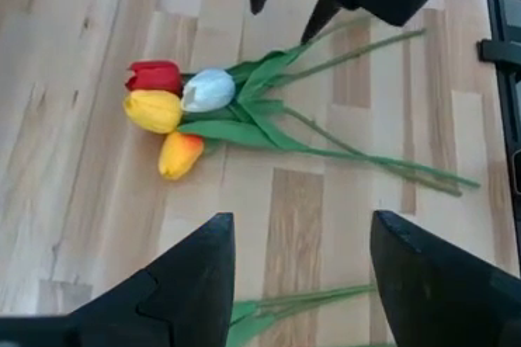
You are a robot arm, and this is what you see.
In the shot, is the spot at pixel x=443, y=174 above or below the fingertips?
above
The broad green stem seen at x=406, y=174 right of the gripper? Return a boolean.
true
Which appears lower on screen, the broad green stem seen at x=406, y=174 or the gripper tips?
the gripper tips
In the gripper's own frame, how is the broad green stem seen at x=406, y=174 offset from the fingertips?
11.9 cm right, 10.9 cm down, 29.7 cm forward
